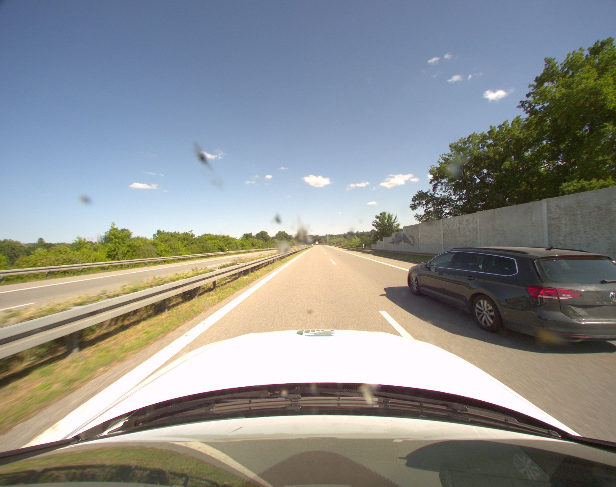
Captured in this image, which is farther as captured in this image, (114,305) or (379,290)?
(379,290)

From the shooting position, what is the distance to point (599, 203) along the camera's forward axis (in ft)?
27.1

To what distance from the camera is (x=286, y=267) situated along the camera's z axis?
15247mm

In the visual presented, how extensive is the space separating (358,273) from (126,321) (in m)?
9.11

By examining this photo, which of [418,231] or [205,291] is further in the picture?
[418,231]

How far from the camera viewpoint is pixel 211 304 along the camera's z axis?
5884 mm

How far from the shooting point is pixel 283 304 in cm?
587

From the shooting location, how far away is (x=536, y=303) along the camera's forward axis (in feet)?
9.96

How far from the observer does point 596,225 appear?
8.36 metres

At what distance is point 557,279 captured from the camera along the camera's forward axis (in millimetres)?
2873

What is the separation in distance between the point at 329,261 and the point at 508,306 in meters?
16.0

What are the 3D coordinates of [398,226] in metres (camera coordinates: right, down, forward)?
(15.46, -2.70, 41.34)

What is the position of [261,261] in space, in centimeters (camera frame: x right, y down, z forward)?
(-300, 111, 1351)

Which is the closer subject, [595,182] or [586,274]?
[586,274]

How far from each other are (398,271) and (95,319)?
11.8 m

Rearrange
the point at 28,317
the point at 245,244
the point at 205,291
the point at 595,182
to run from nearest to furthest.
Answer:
1. the point at 28,317
2. the point at 205,291
3. the point at 595,182
4. the point at 245,244

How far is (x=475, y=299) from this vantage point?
417 cm

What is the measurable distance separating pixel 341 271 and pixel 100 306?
1051cm

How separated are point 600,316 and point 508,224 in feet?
40.2

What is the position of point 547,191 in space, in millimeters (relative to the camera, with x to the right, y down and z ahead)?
(29901, -6342, 29302)

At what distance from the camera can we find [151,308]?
5.41m

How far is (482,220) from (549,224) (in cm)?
391

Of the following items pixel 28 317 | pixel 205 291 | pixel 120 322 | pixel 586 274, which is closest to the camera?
pixel 586 274
